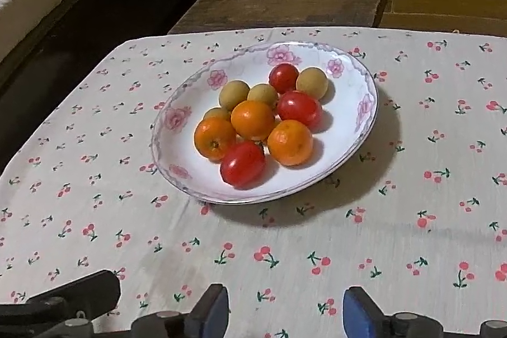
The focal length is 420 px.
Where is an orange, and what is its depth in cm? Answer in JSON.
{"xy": [291, 141], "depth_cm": 30.1}
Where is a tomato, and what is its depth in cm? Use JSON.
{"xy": [244, 162], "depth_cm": 30.4}
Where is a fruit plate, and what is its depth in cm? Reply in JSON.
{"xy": [350, 101], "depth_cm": 33.2}
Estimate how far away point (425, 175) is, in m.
0.292
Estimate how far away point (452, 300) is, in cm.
23.6
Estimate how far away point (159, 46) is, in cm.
49.3
